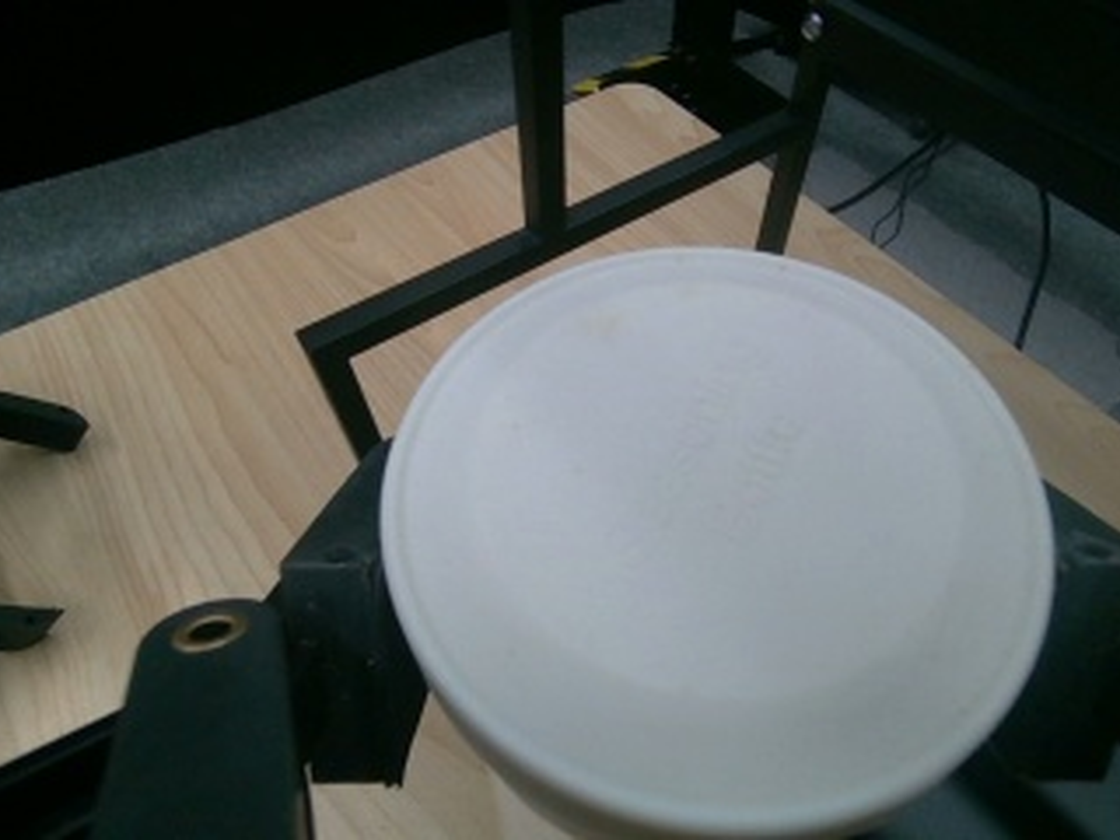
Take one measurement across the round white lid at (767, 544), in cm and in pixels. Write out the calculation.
Actual size ≈ 6.2 cm
Endpoints: (383, 544), (1055, 544)
Apparent size = 1055 - 383 = 672 px
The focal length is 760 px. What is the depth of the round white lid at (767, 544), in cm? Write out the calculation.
Depth = focal length × actual size / apparent size = 760 × 6.2 / 672 = 7.0 cm
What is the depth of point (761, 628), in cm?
6.6
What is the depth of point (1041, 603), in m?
0.07
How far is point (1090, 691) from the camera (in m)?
0.07
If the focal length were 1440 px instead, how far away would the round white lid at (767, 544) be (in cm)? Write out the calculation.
Depth = focal length × actual size / apparent size = 1440 × 6.2 / 672 = 13.3 cm
